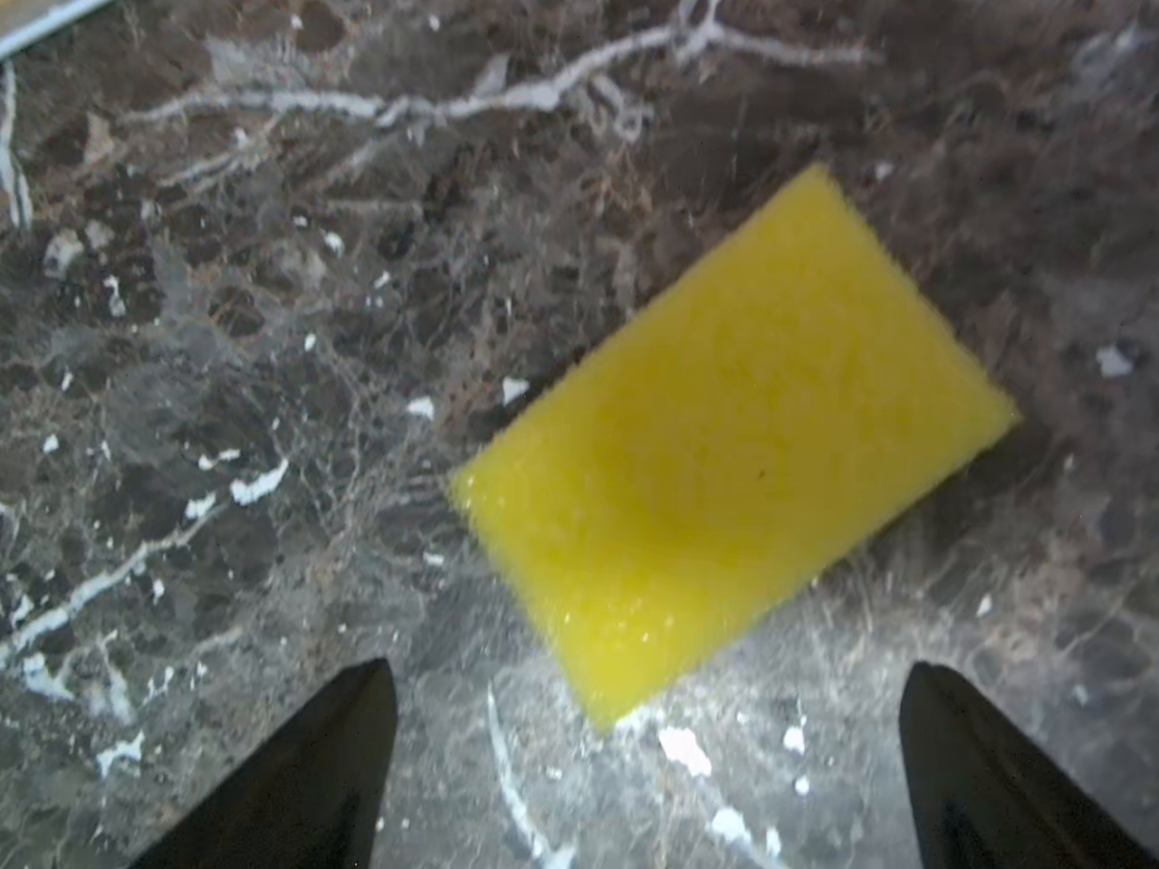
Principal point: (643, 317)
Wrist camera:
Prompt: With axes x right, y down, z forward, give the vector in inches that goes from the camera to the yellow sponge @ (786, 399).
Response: 1.2, 0.4, 5.3

